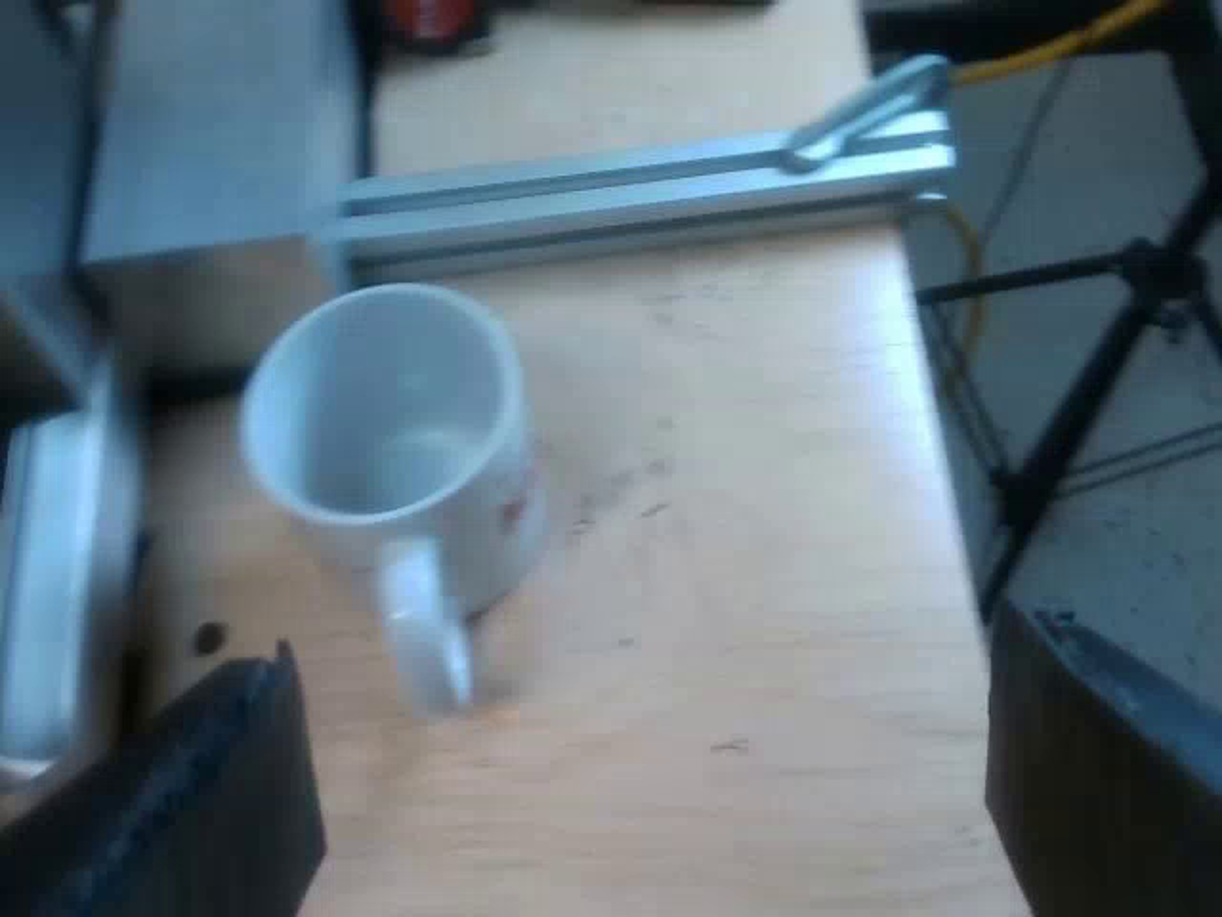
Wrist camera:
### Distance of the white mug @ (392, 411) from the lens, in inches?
Estimated at 16.3 inches.

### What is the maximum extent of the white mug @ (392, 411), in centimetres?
11.9 centimetres, roughly.

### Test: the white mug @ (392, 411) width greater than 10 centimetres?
No

